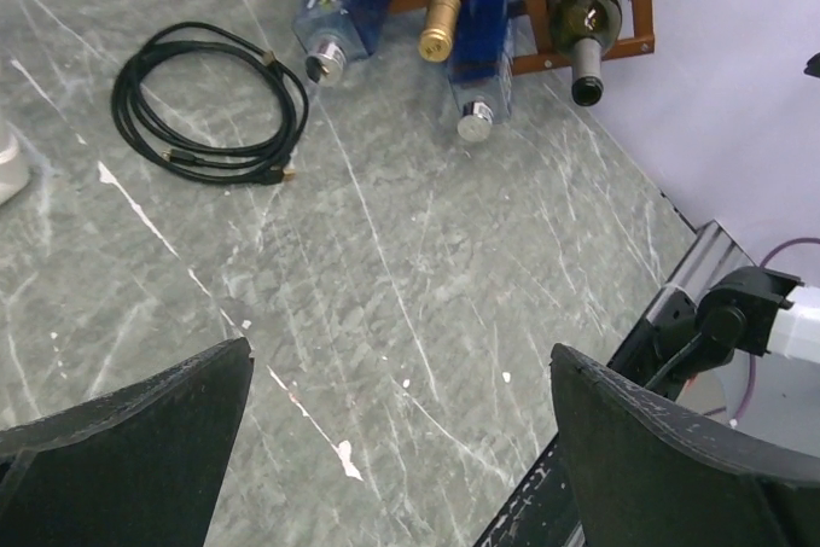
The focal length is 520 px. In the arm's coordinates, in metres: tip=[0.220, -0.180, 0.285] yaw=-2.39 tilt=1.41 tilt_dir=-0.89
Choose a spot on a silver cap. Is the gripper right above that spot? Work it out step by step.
Silver cap: pixel (476, 115)
Spot straight below the gripper: (249, 487)
Gap right in the picture ≈ 0.143 m
Gap up in the picture ≈ 0.343 m
Picture right, in the arm's axes = (cos(yaw), sin(yaw)) = (cos(-2.39), sin(-2.39)) = (-0.731, -0.683)
Picture up, in the arm's axes = (-sin(yaw), cos(yaw)) = (0.683, -0.731)
Move = gap right × picture right + gap up × picture up = 0.143 × (-0.731, -0.683) + 0.343 × (0.683, -0.731) = (0.130, -0.348) m
Goal = tip + move = (0.220, -0.180) + (0.130, -0.348) = (0.350, -0.528) m
Distance to move = √(0.130² + (-0.348)²) = 0.371 m
Lined up (within 0.02 m)? 0.371 ≥ 0.02, so no
